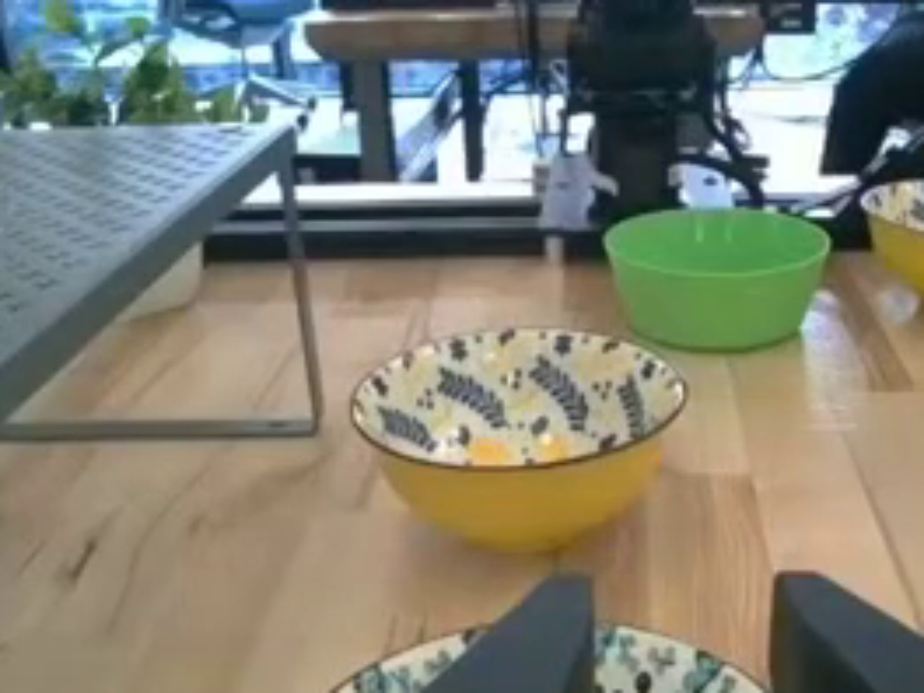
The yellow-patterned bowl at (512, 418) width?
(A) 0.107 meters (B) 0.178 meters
A

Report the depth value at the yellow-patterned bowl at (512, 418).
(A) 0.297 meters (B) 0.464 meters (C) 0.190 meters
B

